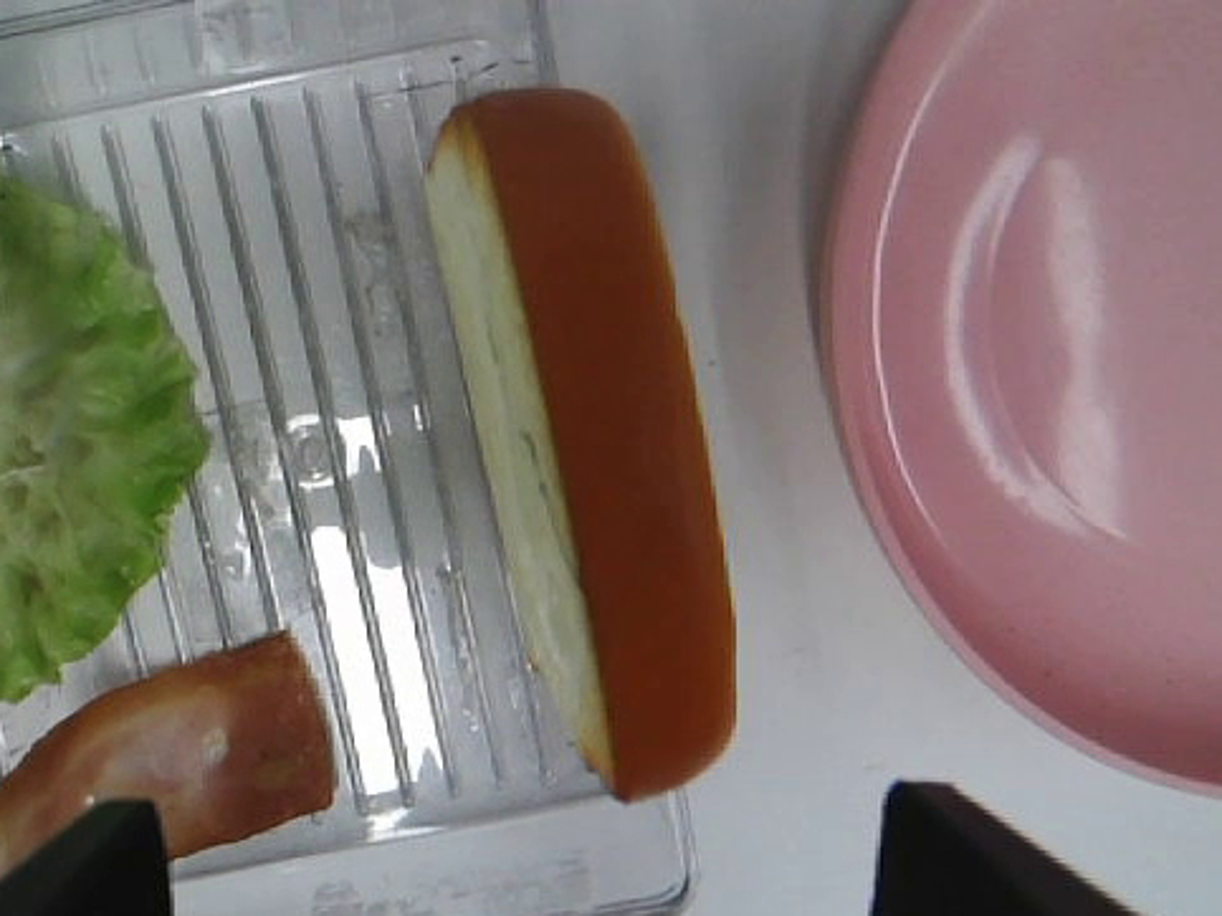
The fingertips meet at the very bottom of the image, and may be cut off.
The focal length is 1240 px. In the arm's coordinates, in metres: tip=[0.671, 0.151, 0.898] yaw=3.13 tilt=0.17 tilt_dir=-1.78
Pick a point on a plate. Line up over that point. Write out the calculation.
Plate: at (1079, 284)
Going straight down, the gripper lands at: (476, 550)
Offset right in the image ≈ 0.130 m
Offset up in the image ≈ 0.062 m
Image right, in the arm's axes = (cos(yaw), sin(yaw)) = (cos(3.13), sin(3.13)) = (-1.000, 0.012)
Image up, in the arm's axes = (-sin(yaw), cos(yaw)) = (-0.012, -1.000)
Move = offset right × image right + offset up × image up = 0.130 × (-1.000, 0.012) + 0.062 × (-0.012, -1.000) = (-0.131, -0.060) m
New position = tip + move = (0.671, 0.151) + (-0.131, -0.060) = (0.540, 0.091) m
Length of the move = √((-0.131)² + (-0.060)²) = 0.144 m
Already lined up (within 0.02 m)? 0.144 ≥ 0.02, so no
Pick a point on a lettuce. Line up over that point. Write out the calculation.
Lettuce: at (3, 456)
Going straight down, the gripper lands at: (476, 550)
Offset right in the image ≈ -0.096 m
Offset up in the image ≈ 0.023 m
Image right, in the arm's axes = (cos(yaw), sin(yaw)) = (cos(3.13), sin(3.13)) = (-1.000, 0.012)
Image up, in the arm's axes = (-sin(yaw), cos(yaw)) = (-0.012, -1.000)
Move = offset right × image right + offset up × image up = -0.096 × (-1.000, 0.012) + 0.023 × (-0.012, -1.000) = (0.096, -0.024) m
New position = tip + move = (0.671, 0.151) + (0.096, -0.024) = (0.767, 0.127) m
Length of the move = √(0.096² + (-0.024)²) = 0.099 m
Already lined up (within 0.02 m)? 0.099 ≥ 0.02, so no
